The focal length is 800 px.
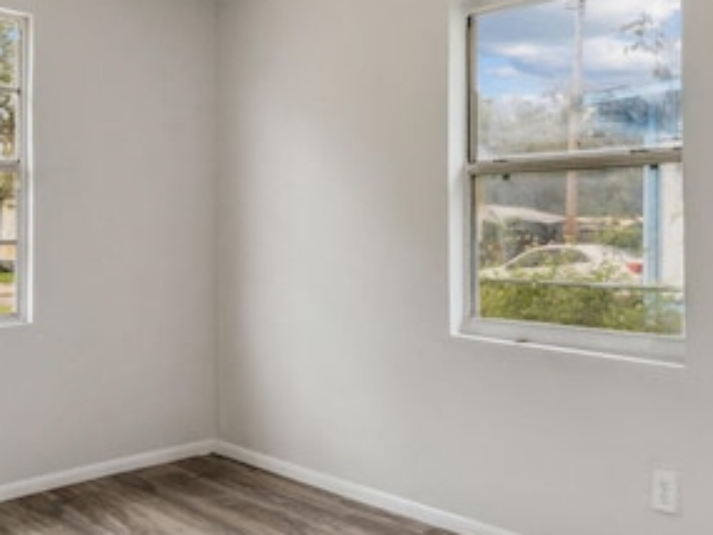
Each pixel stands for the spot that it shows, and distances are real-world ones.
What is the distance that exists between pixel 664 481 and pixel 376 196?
1678 mm

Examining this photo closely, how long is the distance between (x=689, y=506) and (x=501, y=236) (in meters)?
1.25

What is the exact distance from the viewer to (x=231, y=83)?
429 cm

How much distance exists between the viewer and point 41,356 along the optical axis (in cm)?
384

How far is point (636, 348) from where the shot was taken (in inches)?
109

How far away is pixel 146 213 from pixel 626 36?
98.7 inches

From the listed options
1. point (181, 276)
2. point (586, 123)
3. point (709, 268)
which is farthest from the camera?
point (181, 276)

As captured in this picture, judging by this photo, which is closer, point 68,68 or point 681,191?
point 681,191

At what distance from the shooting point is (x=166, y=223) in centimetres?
424

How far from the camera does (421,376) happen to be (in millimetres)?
3381

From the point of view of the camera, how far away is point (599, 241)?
9.56ft

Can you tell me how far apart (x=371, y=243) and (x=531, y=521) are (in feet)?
4.41

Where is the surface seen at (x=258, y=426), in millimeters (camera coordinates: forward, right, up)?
(4220, -482, -809)

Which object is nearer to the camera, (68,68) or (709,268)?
(709,268)

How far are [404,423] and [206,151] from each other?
73.8 inches

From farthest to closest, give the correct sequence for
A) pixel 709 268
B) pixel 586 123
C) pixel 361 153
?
1. pixel 361 153
2. pixel 586 123
3. pixel 709 268

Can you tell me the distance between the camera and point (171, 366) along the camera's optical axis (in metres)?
4.31

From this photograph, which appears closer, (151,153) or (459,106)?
(459,106)

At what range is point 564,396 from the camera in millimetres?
2876

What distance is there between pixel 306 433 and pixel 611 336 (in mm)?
1676

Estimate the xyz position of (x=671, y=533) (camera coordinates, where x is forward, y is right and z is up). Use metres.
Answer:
(2.58, 1.05, -0.88)

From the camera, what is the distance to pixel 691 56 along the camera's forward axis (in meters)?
2.50

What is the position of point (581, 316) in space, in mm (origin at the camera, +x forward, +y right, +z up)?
(2978, 862, -184)
